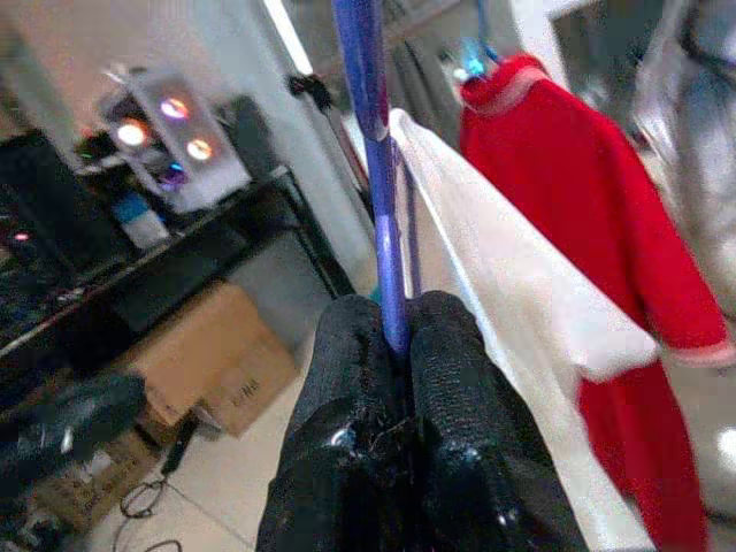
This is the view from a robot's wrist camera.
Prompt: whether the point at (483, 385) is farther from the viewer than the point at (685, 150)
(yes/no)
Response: No

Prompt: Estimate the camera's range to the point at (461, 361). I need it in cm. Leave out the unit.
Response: 7.0

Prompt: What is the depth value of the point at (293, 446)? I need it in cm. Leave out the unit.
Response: 6.2

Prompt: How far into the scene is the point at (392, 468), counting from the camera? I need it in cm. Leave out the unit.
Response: 6.0

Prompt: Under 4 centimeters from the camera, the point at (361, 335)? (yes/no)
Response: No

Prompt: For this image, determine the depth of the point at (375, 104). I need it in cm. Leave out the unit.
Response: 7.2

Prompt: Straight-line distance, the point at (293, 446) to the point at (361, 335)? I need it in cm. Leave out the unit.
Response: 2.2

